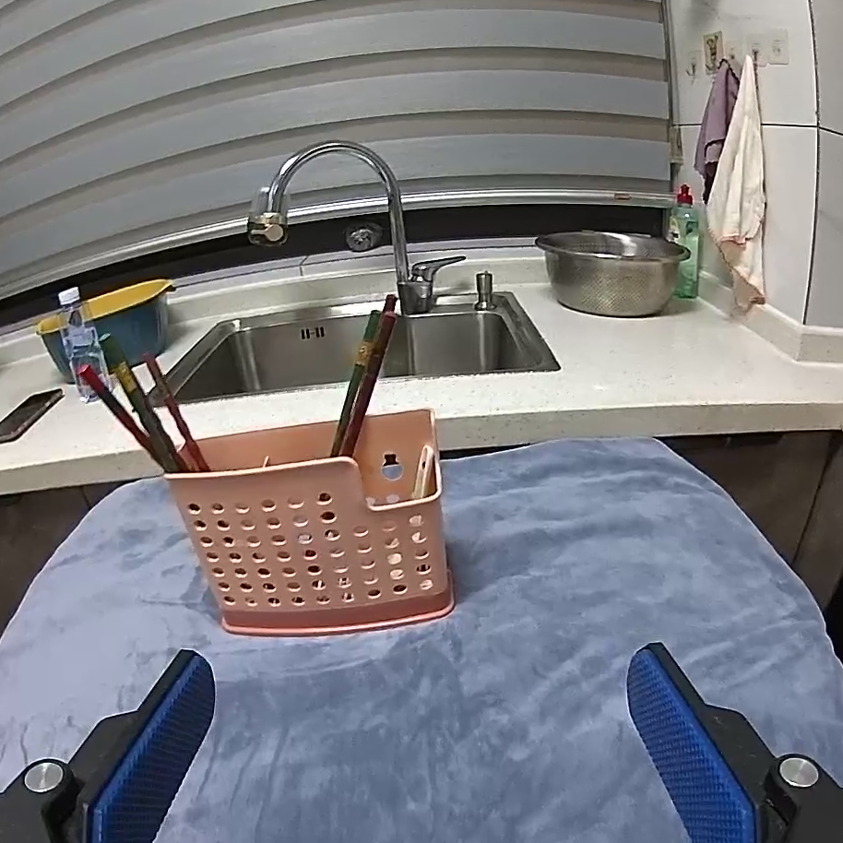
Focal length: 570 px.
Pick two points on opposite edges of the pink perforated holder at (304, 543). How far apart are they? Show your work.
Actual size: about 15.5 cm
Edge pixels: (296, 426), (324, 633)
Size in the image = sqrt((324 - 296)^2 + (633 - 426)^2) = 209 px
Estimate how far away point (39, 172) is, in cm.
90.2
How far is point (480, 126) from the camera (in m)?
0.935
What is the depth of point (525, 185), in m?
1.003
